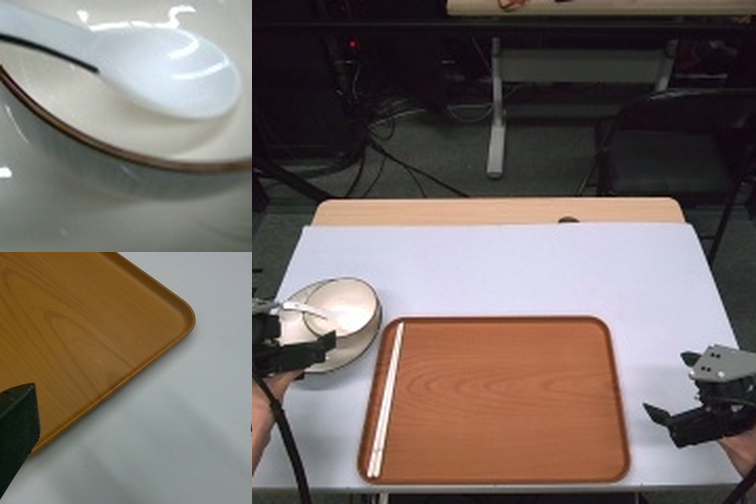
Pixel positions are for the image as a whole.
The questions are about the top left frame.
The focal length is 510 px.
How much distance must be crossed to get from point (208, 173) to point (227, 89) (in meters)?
0.086

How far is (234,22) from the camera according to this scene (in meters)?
0.199

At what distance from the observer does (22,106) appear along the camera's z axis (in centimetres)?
12.4

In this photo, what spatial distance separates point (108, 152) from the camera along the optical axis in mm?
120

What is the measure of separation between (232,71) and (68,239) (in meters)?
0.091

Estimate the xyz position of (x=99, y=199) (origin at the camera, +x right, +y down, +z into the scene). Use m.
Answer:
(-0.010, 0.027, 0.186)

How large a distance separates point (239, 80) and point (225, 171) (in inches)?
3.43

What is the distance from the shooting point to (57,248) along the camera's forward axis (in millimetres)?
176

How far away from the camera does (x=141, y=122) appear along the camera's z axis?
0.203 meters

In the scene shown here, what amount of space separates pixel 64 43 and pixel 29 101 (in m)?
0.031

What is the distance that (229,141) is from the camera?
19.7cm

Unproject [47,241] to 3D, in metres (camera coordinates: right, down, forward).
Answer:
(-0.028, 0.041, 0.177)

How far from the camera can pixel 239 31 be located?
0.198 metres

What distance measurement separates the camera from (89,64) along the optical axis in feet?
0.506
